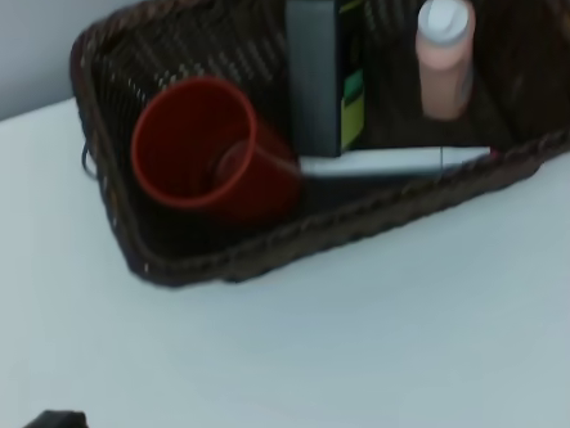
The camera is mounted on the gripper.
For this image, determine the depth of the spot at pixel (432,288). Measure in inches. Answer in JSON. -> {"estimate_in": 19.9}
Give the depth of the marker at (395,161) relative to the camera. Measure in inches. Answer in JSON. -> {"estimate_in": 20.4}
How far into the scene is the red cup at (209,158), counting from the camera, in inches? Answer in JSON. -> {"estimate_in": 20.9}
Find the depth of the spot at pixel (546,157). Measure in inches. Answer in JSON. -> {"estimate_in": 16.8}
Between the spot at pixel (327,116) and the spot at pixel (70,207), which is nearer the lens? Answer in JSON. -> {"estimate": "spot at pixel (327,116)"}
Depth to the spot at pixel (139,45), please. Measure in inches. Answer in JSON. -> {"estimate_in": 20.4}
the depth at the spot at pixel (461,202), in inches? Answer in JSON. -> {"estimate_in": 20.1}
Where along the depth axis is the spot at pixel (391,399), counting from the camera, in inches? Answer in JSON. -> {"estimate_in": 19.2}
